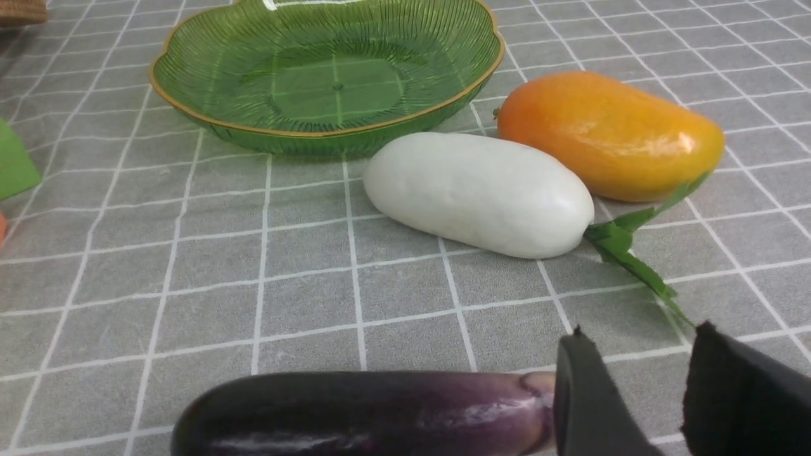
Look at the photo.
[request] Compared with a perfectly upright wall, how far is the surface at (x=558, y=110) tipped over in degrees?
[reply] Approximately 63°.
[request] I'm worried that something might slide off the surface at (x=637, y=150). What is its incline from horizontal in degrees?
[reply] Approximately 49°.
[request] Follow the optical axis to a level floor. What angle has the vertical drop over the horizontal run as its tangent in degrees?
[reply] Approximately 42°.
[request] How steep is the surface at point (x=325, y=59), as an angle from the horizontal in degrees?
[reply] Approximately 5°.
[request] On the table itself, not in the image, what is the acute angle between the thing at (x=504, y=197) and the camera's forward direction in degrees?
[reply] Approximately 67°.
